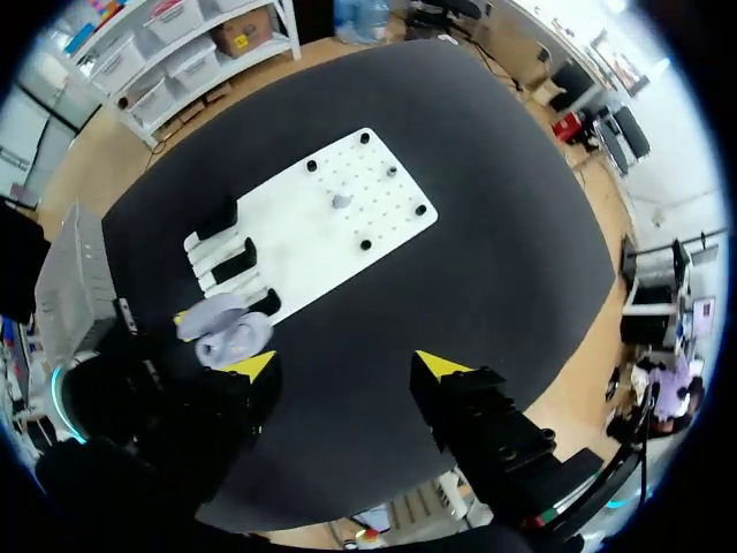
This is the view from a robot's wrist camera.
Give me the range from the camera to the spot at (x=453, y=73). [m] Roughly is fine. 0.33 meters
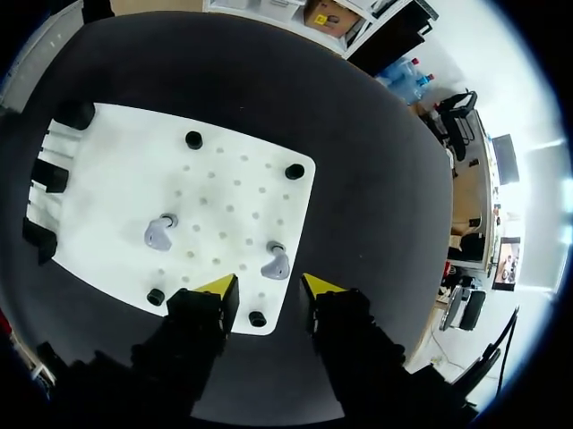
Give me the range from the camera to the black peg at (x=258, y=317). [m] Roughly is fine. 0.13 meters
